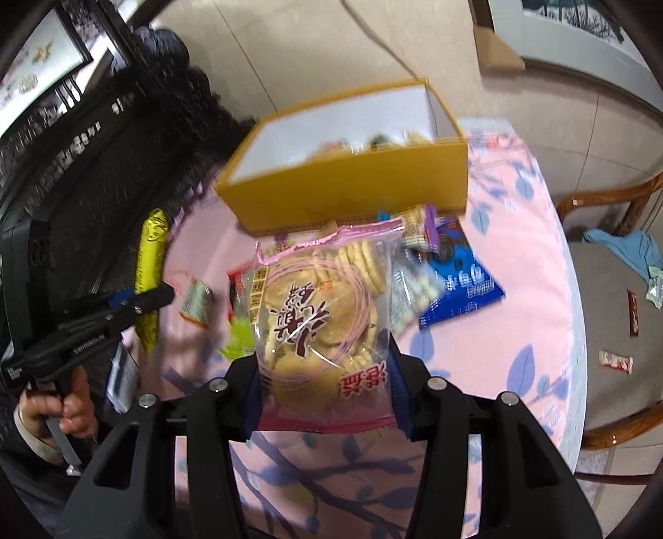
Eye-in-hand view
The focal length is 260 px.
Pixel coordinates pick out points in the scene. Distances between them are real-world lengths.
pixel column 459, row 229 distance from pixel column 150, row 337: 335 millimeters
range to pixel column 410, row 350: 244 millimeters
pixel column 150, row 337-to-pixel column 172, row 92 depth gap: 225 millimeters
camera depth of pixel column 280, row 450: 226 millimeters
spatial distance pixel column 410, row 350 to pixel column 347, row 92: 422 millimeters
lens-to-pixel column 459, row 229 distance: 264 millimeters
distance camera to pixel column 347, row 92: 372 millimeters
